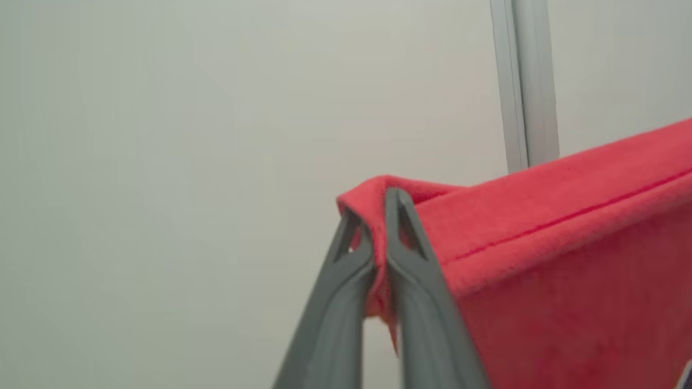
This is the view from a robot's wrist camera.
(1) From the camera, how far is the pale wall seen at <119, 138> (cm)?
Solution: 42
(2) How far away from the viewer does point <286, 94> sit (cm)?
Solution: 44
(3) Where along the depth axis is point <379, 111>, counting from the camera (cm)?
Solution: 44
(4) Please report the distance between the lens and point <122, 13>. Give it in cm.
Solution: 42
